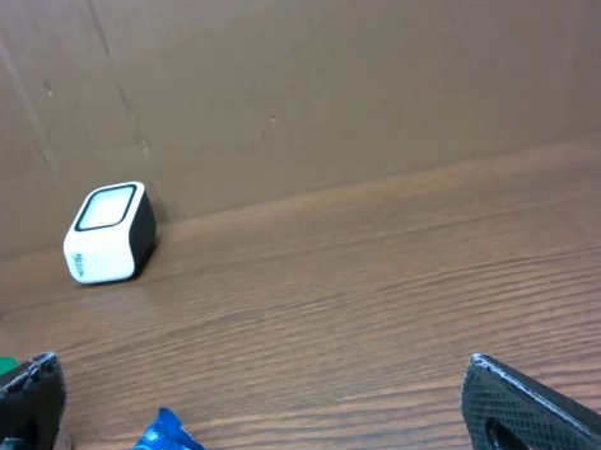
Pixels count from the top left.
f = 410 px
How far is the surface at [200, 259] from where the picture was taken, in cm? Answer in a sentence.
The camera sees the surface at [200, 259] at a depth of 50.8 cm.
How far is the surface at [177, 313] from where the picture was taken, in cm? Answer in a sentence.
The camera sees the surface at [177, 313] at a depth of 41.9 cm.
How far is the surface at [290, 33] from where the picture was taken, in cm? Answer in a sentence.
The camera sees the surface at [290, 33] at a depth of 53.5 cm.
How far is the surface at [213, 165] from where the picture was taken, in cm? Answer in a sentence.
The camera sees the surface at [213, 165] at a depth of 60.5 cm.
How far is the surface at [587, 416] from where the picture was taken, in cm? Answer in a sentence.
The camera sees the surface at [587, 416] at a depth of 7.0 cm.
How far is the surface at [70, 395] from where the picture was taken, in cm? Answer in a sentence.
The camera sees the surface at [70, 395] at a depth of 34.0 cm.
